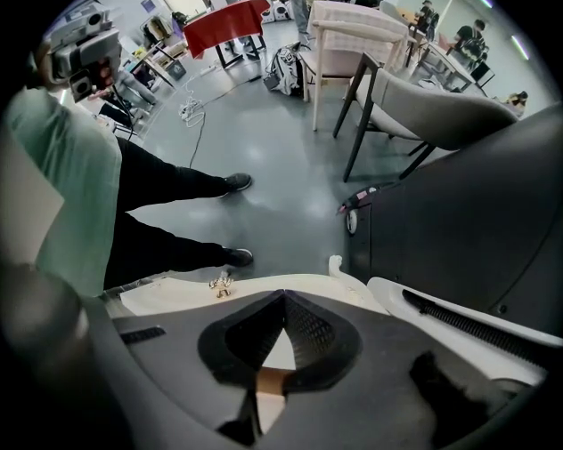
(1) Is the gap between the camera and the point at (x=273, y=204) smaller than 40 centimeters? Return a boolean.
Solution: false
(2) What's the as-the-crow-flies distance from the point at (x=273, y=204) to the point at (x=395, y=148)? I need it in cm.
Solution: around 102 centimeters
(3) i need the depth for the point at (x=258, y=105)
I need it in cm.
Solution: around 92 centimeters
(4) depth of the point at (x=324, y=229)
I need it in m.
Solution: around 0.80 meters
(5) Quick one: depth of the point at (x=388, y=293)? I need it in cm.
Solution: around 36 centimeters
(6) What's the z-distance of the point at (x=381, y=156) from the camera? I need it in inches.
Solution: around 30 inches
